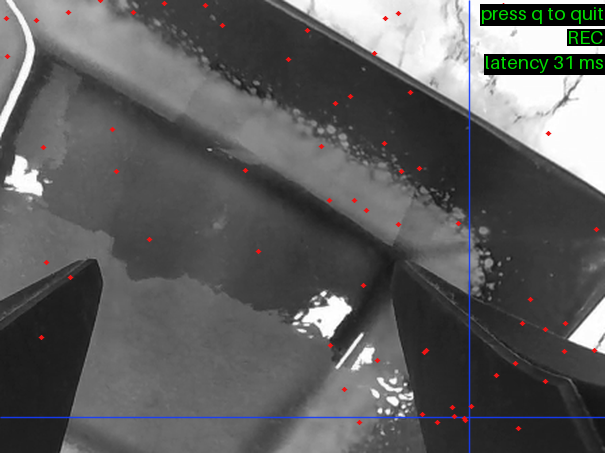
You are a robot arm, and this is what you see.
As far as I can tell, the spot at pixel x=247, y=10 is 124 mm from the camera.
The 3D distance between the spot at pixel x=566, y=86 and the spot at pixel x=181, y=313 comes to 131 mm.
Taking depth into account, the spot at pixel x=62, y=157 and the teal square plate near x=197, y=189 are 40 mm apart.
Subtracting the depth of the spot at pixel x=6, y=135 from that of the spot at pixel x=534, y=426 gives -69 mm.
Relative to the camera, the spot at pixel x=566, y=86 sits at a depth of 151 mm.
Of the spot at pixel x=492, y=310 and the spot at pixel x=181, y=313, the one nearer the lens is the spot at pixel x=492, y=310.
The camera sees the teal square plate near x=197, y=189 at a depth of 151 mm.
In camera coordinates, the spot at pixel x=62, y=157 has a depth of 147 mm.
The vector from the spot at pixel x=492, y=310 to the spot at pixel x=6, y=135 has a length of 134 mm.
